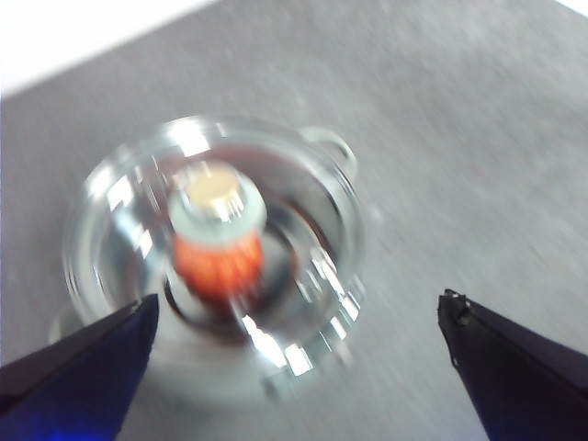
**Question:** closer to camera: the pot seen at x=128, y=260 or pixel x=504, y=173? Tell me briefly.
**Answer:** Going with the pot seen at x=128, y=260.

**Question:** How much distance separates the camera from pixel x=62, y=109? No need to be exact. Tell me briefly.
**Answer:** It's 59 cm away.

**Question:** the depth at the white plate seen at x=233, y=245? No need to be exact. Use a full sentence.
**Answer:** I'd need a view that shows the white plate, and this one doesn't.

**Question:** Along the viewing direction, how far away is pixel x=4, y=207? No need to be exact. Tell me briefly.
**Answer:** That's 51 cm.

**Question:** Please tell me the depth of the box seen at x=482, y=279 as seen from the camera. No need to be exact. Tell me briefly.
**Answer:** I can't tell, because I don't see any box.

